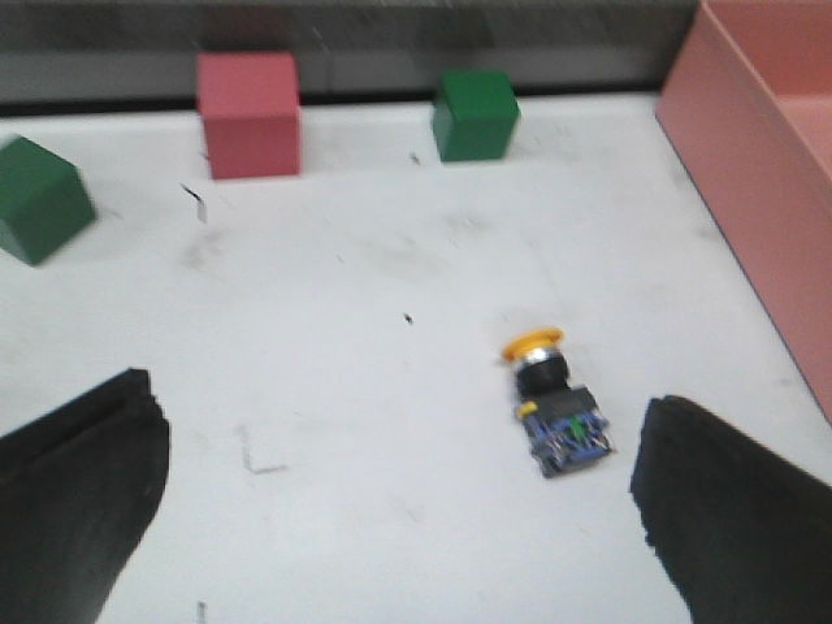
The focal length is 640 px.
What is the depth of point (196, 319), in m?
0.370
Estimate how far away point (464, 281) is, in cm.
40.9
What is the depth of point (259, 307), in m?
0.380
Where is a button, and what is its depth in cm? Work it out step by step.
Pixel: (558, 404)
Endpoints: (525, 333), (581, 467)
Size in pixels = sqrt((581 - 525)^2 + (467 - 333)^2) = 145 px
True size ≈ 7.6 cm
Depth = focal length * true size / size in pixels = 640 * 7.6 / 145 = 33.5 cm
